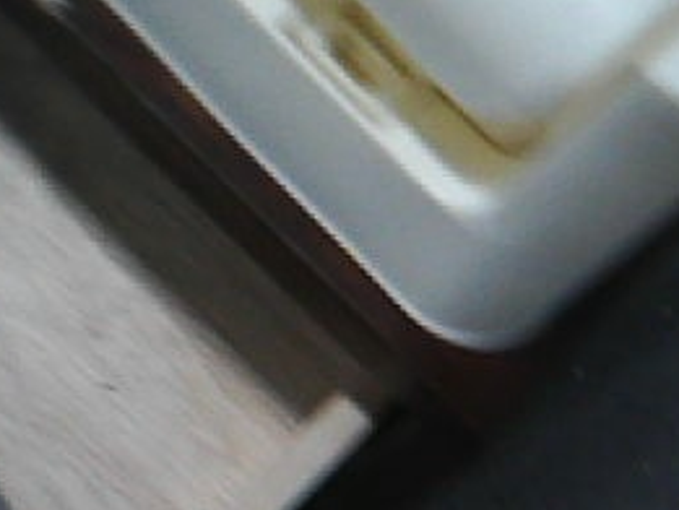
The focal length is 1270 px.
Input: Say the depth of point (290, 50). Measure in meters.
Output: 0.186 meters.
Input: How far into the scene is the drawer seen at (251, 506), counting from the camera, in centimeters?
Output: 22.4 centimeters.
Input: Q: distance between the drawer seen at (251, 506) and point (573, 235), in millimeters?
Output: 81 millimeters.
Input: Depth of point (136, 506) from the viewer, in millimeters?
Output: 260 millimeters.
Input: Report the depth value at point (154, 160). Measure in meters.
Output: 0.299 meters.
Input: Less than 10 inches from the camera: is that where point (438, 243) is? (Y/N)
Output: Y.
